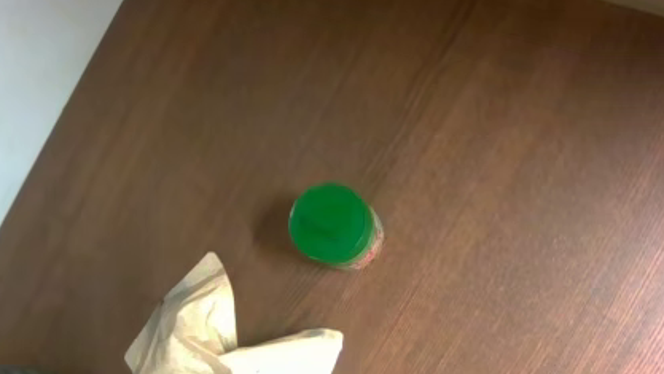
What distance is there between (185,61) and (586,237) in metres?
0.46

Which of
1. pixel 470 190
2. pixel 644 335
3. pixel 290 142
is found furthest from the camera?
pixel 290 142

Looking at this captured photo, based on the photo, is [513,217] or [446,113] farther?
[446,113]

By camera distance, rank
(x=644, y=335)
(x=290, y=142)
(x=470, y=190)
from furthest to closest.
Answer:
(x=290, y=142) > (x=470, y=190) > (x=644, y=335)

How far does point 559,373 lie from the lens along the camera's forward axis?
0.43 m

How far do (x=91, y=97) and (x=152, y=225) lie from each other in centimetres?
20.1

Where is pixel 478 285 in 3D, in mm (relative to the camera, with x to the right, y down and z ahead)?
(127, 87, 461)

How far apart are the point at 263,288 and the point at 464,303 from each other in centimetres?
19.1

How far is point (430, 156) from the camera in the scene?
50.1cm

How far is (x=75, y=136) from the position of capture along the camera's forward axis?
0.63 meters

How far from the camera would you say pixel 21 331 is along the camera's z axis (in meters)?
0.58

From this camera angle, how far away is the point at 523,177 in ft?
1.56

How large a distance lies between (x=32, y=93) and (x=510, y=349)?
593 millimetres

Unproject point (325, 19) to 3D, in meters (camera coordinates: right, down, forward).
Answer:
(-0.008, -0.180, 0.569)

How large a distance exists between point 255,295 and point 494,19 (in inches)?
13.91

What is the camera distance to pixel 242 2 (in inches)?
23.88

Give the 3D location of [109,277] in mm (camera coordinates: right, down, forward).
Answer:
(-256, 104, 566)

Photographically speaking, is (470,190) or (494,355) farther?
(470,190)

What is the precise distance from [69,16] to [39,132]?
15.0 cm

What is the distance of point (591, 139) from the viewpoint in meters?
0.47

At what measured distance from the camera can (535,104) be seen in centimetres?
48.7

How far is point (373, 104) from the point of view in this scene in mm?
530

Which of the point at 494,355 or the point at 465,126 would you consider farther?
the point at 465,126
